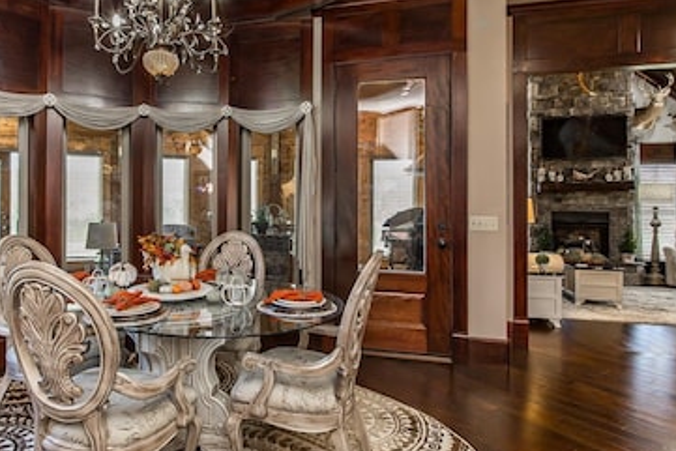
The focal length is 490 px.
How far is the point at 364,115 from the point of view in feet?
14.4

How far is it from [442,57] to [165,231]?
2.93 metres

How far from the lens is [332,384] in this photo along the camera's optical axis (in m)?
2.26

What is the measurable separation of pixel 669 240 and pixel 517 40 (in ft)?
21.0

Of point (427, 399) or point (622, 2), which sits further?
point (622, 2)

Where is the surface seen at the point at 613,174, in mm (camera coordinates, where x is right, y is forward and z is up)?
(4403, 8864, 860)

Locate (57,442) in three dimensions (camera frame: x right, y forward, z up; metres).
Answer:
(-1.08, 1.76, -0.83)

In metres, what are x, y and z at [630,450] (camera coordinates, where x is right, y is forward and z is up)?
(1.48, 2.89, -1.16)

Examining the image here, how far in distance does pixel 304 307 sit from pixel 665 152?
9.36 metres

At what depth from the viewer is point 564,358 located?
4450 mm

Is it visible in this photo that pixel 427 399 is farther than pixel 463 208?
No

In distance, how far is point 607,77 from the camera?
8.61m

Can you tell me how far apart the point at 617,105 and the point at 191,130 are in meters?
7.28

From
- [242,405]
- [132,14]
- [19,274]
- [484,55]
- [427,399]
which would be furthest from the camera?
[484,55]

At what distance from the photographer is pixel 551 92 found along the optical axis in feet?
29.0

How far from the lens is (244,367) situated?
227 centimetres

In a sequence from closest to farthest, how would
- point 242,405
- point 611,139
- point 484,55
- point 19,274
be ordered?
point 19,274 < point 242,405 < point 484,55 < point 611,139

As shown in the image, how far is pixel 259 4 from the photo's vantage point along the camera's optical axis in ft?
14.2

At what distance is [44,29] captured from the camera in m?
3.69

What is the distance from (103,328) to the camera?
1603mm

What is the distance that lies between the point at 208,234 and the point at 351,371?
2775 mm

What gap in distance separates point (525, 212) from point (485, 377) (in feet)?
5.37
